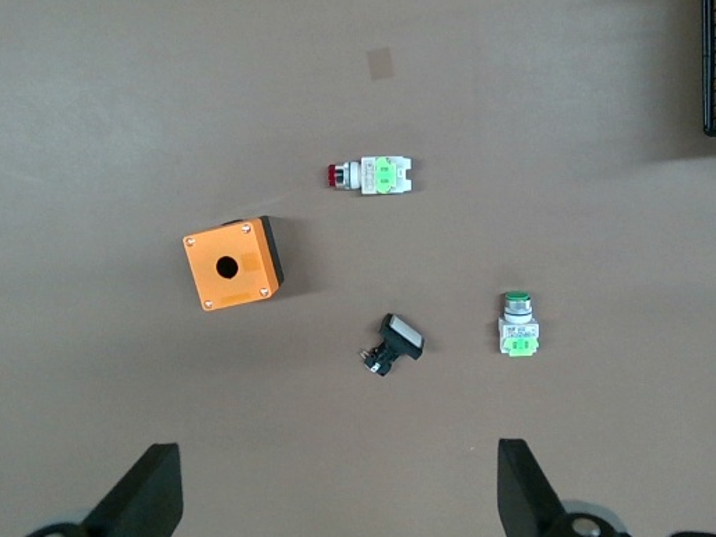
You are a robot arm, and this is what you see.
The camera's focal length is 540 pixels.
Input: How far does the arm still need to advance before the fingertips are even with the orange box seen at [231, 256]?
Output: 35.3 cm.
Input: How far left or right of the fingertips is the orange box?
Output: Left by 12.9 cm.
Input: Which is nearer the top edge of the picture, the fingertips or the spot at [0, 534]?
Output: The fingertips.
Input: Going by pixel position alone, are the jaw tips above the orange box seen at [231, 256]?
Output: No.
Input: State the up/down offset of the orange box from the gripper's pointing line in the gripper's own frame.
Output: Up by 2.3 cm.
